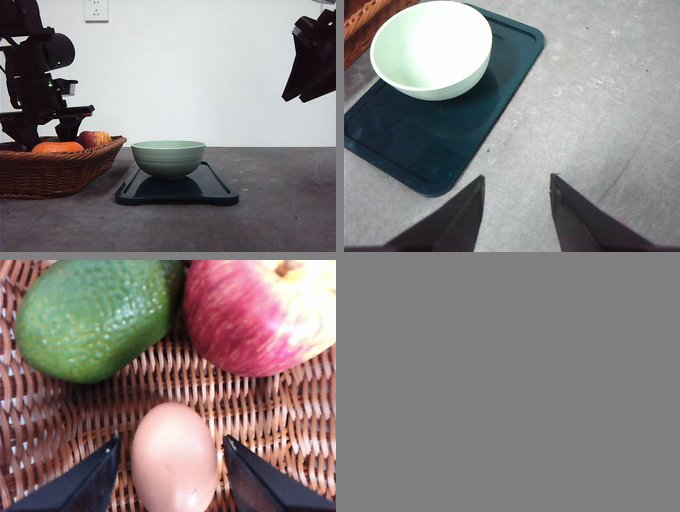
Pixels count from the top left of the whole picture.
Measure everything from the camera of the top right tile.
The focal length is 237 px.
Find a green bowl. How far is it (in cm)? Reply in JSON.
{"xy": [430, 50], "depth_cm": 31.4}
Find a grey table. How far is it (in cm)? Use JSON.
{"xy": [606, 105], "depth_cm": 29.9}
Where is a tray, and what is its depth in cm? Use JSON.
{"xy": [407, 147], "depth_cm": 27.0}
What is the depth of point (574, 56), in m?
0.335
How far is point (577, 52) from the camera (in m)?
0.338
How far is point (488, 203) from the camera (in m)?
0.246
